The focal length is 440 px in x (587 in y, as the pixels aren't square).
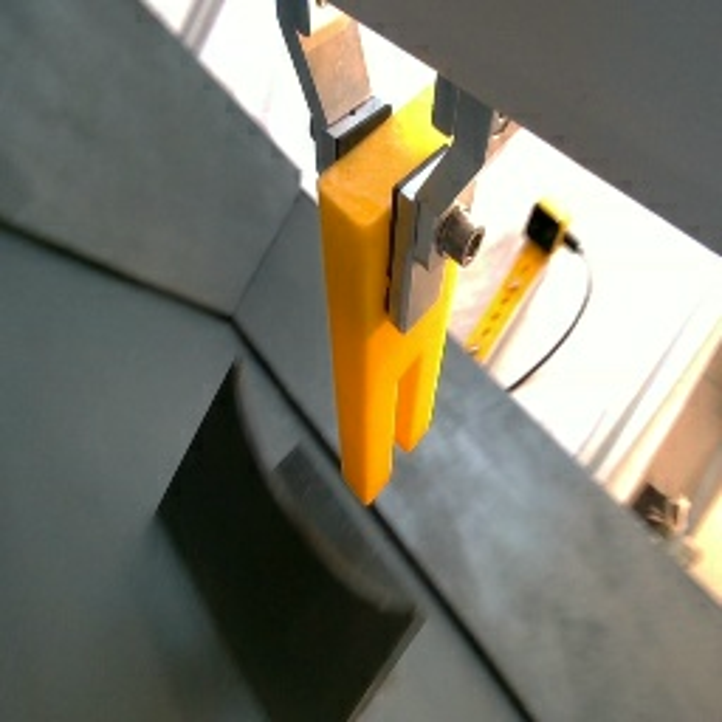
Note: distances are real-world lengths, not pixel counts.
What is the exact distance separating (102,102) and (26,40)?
0.190ft

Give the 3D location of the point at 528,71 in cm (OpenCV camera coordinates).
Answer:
(2.6, -3.2, 6.5)

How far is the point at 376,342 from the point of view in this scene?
0.14 m

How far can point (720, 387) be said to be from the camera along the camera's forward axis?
4189mm

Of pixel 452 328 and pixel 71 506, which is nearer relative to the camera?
pixel 71 506

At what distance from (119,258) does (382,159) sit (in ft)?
1.10

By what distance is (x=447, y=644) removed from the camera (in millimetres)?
342

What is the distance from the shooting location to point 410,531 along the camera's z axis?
1.323 ft

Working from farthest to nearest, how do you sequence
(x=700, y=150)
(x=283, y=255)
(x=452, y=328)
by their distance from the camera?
1. (x=452, y=328)
2. (x=283, y=255)
3. (x=700, y=150)

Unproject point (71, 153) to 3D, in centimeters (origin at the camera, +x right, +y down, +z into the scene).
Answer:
(-22.2, -12.5, 34.6)

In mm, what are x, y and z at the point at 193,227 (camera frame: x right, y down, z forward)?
(-166, -107, 458)

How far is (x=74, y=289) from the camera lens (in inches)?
12.70

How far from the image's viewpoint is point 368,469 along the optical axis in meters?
0.19

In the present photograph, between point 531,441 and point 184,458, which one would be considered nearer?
point 184,458

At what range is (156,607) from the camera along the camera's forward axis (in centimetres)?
18.7

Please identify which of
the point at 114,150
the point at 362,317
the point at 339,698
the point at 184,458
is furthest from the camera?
the point at 114,150

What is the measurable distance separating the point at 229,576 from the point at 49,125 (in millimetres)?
301

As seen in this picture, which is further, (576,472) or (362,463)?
(576,472)

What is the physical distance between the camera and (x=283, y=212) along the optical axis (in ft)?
1.99

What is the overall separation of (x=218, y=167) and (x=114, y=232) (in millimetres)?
153

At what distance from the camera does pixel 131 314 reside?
359 millimetres

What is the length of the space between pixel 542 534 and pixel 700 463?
16.371 feet

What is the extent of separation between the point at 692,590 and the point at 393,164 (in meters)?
0.47
